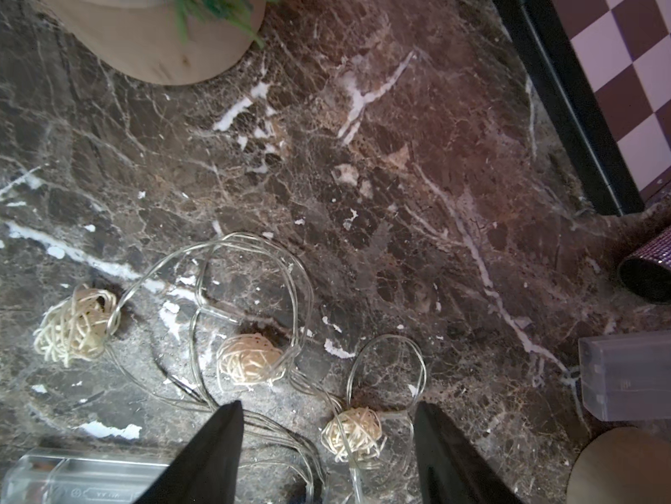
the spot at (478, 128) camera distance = 19.1 centimeters
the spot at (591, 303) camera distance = 21.2 centimeters
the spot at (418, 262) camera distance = 18.5 centimeters
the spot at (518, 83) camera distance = 19.6 centimeters
